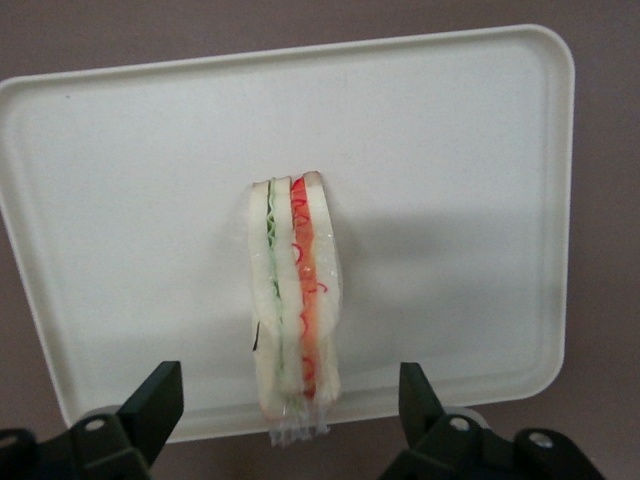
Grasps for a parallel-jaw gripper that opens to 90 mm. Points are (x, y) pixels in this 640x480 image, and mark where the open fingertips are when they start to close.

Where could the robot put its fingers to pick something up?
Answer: [[237, 301], [355, 294]]

